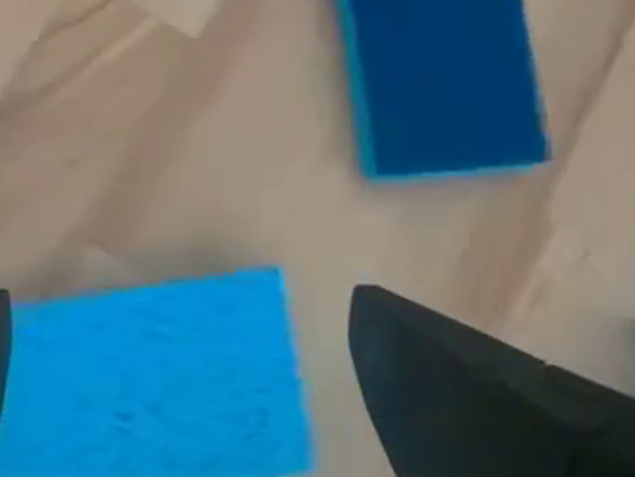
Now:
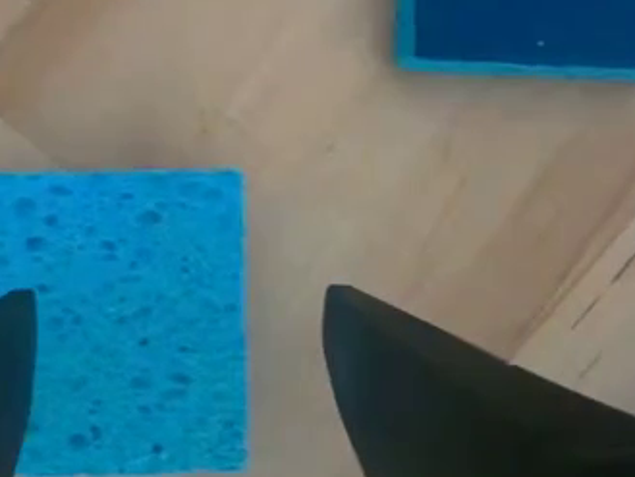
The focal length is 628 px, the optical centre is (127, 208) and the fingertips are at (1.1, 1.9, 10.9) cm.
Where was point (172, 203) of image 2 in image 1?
[237, 293]
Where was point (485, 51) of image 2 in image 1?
[421, 167]
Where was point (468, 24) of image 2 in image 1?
[407, 151]
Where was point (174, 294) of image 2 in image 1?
[248, 356]
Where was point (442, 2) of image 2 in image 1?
[389, 139]
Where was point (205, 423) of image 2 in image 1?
[283, 442]
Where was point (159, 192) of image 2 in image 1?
[226, 286]
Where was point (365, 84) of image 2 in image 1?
[345, 199]
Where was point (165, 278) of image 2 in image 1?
[240, 345]
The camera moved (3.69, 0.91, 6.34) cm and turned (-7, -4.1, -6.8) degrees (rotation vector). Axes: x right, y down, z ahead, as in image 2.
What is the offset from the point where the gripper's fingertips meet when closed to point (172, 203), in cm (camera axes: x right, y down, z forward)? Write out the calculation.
Same point in image 1: (237, 293)
Lens distortion: small
Corrected for the turn = (237, 293) rotated by (7, 4.1, 6.8) degrees = (276, 232)
Disparity in x = 276 - 172 = 104 px
Pixels from centre = 276 - 127 = 149 px
Depth = (focal length * move right - pixels from centre * move ahead) / disparity = (628 * 3.69 - 149 * 6.34) / 104 = (2317.32 - 944.66) / 104 = 1372.66 / 104 = 13.2 cm
Right of the camera = (x - centre x) * depth / focal length = (172 - 127) * 13.2 / 628 = 0.9 cm
Down from the camera = (y - centre y) * depth / focal length = (203 - 208) * 13.2 / 628 = -0.1 cm
From the fingertips = (right, down, depth) - fingertips = (0.9, -0.1, 13.2) - (1.1, 1.9, 10.9) = (-0.2, -2.0, 2.3) cm
If I closed now, would that point be between the fingertips? no
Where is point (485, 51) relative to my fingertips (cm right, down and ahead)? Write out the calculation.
Same point in image 1: (421, 167)
Lens distortion: small
Corrected for the turn = (421, 167) rotated by (7, 4.1, 6.8) degrees = (490, 126)
Disparity in y = 126 - 51 = 75 px
Pixels from centre = 126 - 208 = -82 px
Depth = (focal length * move down - pixels from centre * move ahead) / disparity = (628 * 0.91 - (-82) * 6.34) / 75 = (571.48 - (-519.88)) / 75 = 1091.36 / 75 = 14.6 cm
Right of the camera ~ 8.5 cm
Down from the camera ~ -3.7 cm
From the fingertips = (right, down, depth) - fingertips = (8.5, -3.7, 14.6) - (1.1, 1.9, 10.9) = (7.4, -5.6, 3.7) cm
If I closed now, would that point be between the fingertips? no
